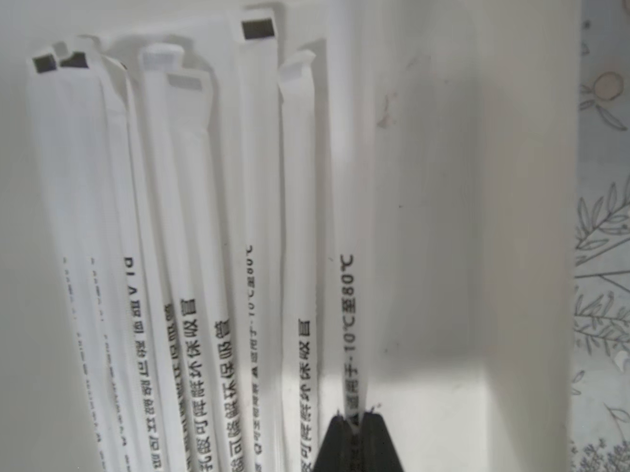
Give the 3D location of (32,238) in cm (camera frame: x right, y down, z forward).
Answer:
(-10.5, 0.1, 13.6)

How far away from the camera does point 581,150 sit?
0.095 metres

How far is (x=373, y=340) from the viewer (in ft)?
0.376

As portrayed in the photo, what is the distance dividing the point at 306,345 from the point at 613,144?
121 mm

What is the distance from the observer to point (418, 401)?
0.373ft

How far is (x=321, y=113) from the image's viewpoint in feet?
0.357

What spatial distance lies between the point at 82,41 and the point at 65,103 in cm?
2.1

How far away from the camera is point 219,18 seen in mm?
112

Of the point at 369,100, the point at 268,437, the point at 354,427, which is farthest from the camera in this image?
the point at 268,437

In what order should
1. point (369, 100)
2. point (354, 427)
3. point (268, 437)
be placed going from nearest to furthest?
1. point (354, 427)
2. point (369, 100)
3. point (268, 437)

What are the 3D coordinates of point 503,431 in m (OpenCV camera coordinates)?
(0.070, 0.068, 0.108)

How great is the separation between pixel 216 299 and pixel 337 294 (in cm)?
4.5

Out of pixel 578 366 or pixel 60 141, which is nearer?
pixel 578 366

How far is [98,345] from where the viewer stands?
0.138 m

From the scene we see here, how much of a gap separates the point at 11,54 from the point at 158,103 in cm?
5.7

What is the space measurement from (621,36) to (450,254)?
0.264 feet

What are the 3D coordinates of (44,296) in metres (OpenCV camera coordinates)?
(-0.103, 0.022, 0.138)

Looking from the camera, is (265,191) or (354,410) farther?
(265,191)

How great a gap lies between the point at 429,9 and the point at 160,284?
0.416 ft

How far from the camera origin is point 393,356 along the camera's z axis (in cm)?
11.4

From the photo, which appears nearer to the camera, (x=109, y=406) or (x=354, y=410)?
(x=354, y=410)

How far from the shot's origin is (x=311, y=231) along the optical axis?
0.377ft

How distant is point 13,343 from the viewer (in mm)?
131
